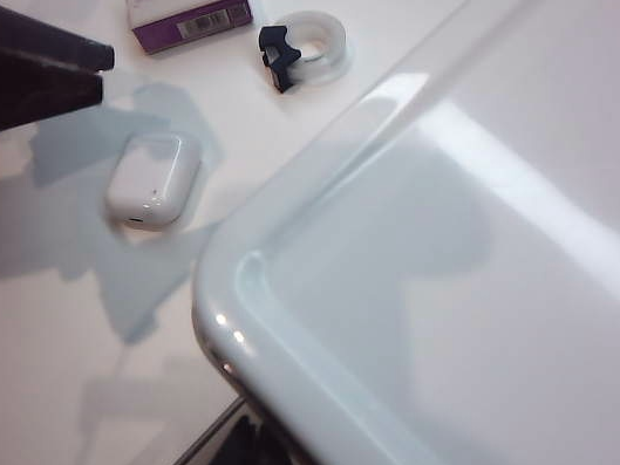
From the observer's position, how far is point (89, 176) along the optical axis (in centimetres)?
30.8

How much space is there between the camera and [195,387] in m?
0.24

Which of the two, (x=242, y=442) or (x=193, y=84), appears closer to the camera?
(x=242, y=442)

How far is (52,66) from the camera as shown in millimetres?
202

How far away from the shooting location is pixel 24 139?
0.33m

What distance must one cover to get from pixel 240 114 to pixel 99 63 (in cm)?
8.0

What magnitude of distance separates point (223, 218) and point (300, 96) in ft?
0.29

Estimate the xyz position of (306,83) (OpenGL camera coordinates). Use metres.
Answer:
(-0.002, 0.088, -0.314)

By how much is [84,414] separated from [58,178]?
0.456 ft

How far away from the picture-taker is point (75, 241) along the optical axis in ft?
0.95

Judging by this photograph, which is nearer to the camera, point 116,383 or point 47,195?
point 116,383

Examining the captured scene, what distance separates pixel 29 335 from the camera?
0.27m

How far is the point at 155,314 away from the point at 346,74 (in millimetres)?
173

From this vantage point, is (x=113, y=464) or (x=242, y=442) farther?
(x=113, y=464)

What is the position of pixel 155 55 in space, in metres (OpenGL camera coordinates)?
(-0.100, 0.114, -0.345)

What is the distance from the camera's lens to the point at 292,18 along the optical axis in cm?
32.5

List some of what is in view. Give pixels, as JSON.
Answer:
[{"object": "clear tape roll", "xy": [320, 46]}]

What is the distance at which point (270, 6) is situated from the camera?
1.148ft
